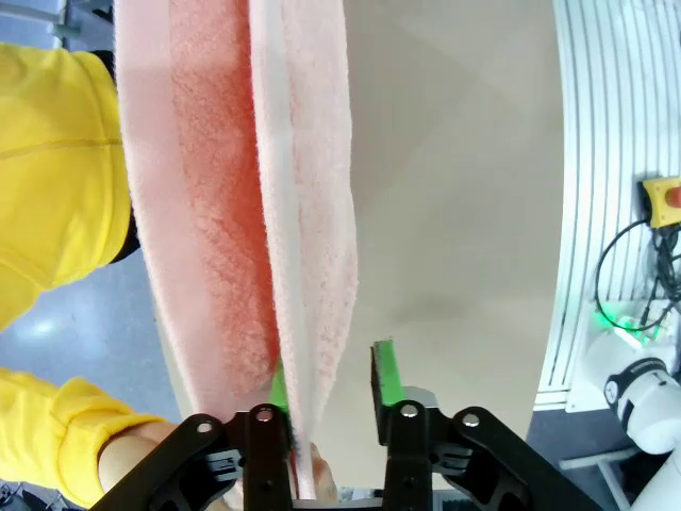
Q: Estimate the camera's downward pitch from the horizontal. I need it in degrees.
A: 73 deg
